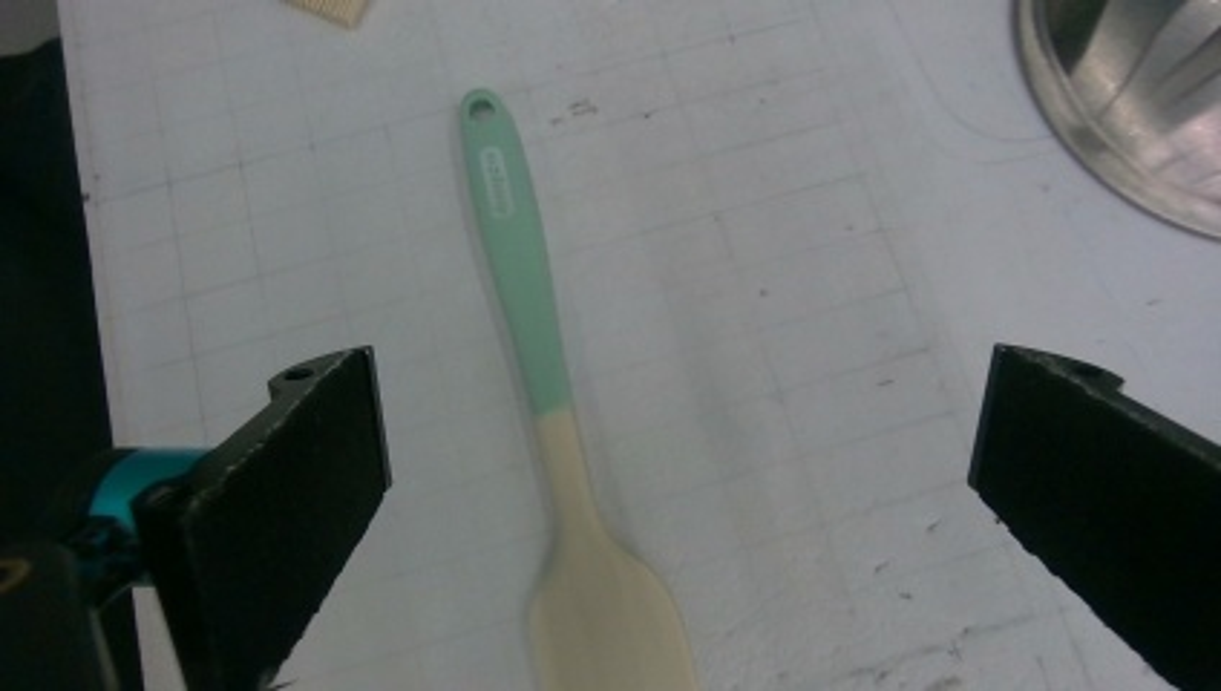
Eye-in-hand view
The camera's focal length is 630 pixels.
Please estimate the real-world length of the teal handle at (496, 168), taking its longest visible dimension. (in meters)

0.106 meters

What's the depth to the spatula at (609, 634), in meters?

0.172 meters

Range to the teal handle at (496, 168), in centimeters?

19.9 centimeters

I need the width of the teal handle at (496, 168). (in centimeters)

1.7 centimeters

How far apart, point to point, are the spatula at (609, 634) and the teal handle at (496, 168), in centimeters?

14.3 centimeters

